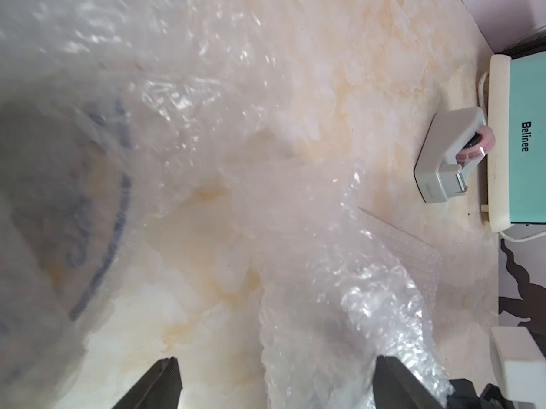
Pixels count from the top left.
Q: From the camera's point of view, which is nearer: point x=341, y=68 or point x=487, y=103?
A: point x=341, y=68
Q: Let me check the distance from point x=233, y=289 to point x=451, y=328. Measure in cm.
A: 37.1
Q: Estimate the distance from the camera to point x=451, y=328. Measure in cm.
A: 39.8
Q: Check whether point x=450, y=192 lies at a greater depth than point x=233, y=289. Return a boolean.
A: True
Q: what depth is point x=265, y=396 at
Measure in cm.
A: 18.5
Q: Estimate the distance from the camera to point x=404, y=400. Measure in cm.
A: 7.5
